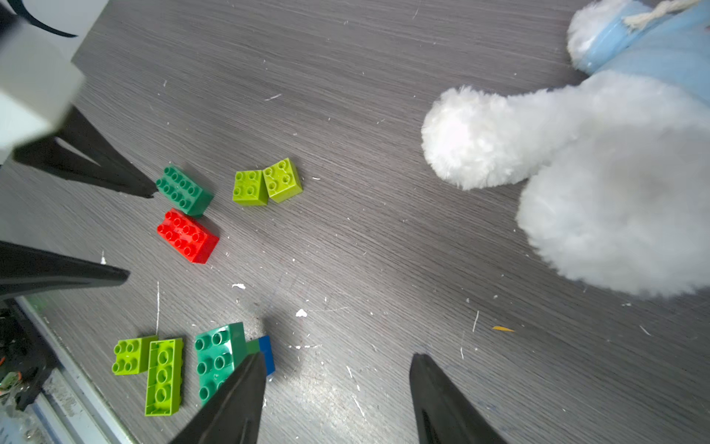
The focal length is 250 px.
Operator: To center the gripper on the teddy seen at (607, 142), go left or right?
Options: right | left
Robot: right
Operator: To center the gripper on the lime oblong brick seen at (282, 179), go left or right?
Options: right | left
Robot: left
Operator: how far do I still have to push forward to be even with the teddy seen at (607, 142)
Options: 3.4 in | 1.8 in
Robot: 1.8 in
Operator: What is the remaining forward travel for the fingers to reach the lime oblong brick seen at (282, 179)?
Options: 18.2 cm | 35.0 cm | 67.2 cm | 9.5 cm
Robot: 18.2 cm
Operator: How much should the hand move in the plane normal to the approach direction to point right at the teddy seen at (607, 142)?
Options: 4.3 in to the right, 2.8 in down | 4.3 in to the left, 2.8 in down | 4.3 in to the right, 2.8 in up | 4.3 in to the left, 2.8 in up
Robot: 4.3 in to the right, 2.8 in up
